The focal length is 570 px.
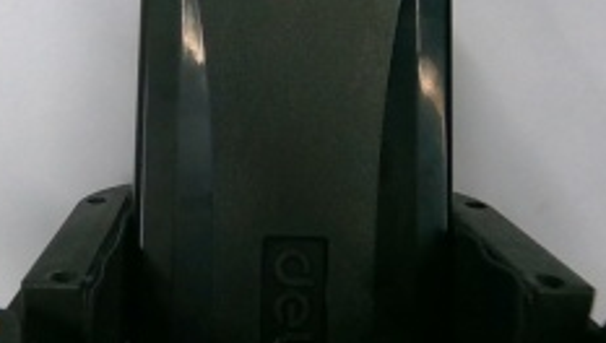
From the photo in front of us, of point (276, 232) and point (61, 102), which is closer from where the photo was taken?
point (276, 232)

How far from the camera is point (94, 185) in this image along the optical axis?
4.28 inches

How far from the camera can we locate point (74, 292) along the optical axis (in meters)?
0.061

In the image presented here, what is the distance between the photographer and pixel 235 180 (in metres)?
0.077

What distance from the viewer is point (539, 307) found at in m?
0.068

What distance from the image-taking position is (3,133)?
104mm

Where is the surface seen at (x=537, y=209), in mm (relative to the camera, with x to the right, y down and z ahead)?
(55, 9, 143)

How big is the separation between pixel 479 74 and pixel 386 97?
67 millimetres

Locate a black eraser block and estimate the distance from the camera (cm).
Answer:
(295, 185), 7.8 cm

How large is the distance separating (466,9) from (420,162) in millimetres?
74

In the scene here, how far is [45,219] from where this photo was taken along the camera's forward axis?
0.345ft

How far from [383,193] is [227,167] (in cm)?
2.2

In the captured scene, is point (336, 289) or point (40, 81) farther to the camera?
point (40, 81)

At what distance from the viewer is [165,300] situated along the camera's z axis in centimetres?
7.5

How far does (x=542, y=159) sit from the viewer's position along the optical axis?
0.144 meters

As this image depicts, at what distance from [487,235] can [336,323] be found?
24 mm

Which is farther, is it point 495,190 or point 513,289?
point 495,190

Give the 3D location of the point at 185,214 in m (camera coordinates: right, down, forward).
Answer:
(-0.016, 0.006, 0.076)
